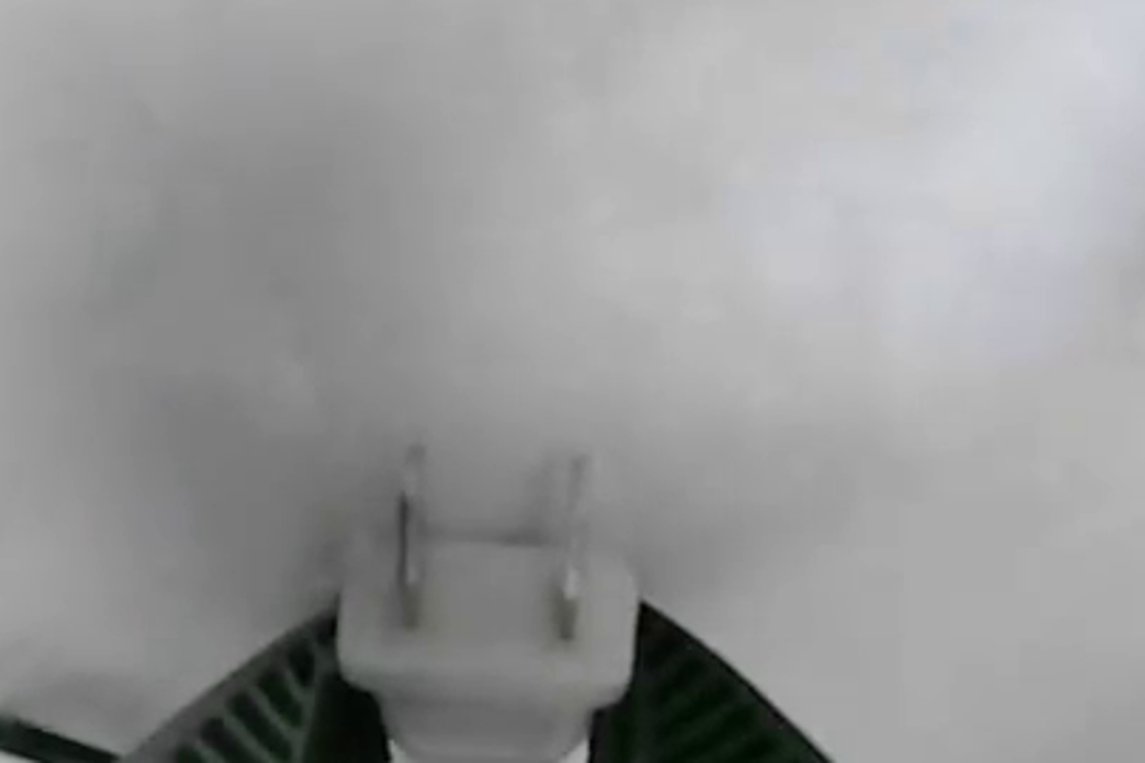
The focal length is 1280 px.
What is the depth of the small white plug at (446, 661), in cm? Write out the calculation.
Actual size ≈ 2.4 cm
Opposite edges: (342, 656), (631, 671)
Apparent size = √((631 − 342)² + (671 − 656)²) = 289 px
Distance = focal length × actual size / apparent size = 1280 × 2.4 / 289 = 10.6 cm
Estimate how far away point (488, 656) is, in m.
0.11
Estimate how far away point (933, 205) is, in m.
0.09
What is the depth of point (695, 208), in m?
0.09
